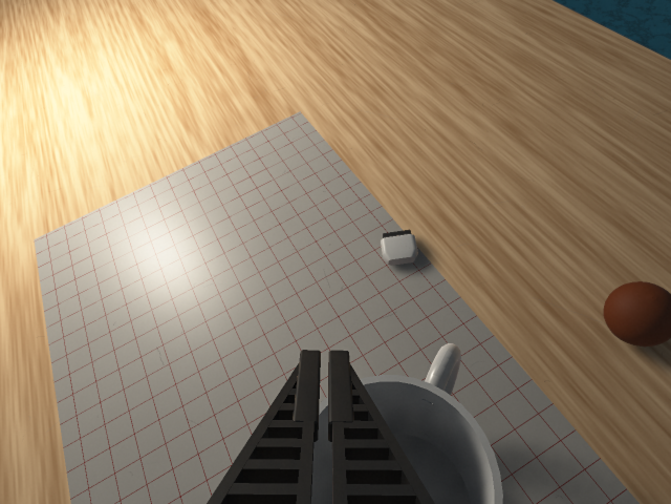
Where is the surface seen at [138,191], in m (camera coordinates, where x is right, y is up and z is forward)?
(-0.196, 0.060, 0.446)

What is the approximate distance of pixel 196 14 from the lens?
647mm

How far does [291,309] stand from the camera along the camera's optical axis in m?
0.341

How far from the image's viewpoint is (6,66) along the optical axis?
648 mm

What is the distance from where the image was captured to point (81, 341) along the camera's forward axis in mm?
355

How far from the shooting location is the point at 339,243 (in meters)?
0.370

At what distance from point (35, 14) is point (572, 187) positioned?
0.855 metres

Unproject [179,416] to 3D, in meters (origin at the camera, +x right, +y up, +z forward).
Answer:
(-0.107, -0.113, 0.307)

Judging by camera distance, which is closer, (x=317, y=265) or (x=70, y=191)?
(x=317, y=265)

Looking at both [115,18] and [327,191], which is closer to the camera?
[327,191]

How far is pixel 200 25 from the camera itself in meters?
0.625

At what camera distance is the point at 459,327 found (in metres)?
0.312

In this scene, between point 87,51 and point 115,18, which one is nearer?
point 87,51

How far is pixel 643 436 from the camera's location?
25.7 centimetres

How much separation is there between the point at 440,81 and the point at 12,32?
0.693 metres

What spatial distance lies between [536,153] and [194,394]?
34.0 cm

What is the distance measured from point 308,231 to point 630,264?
24.3 cm
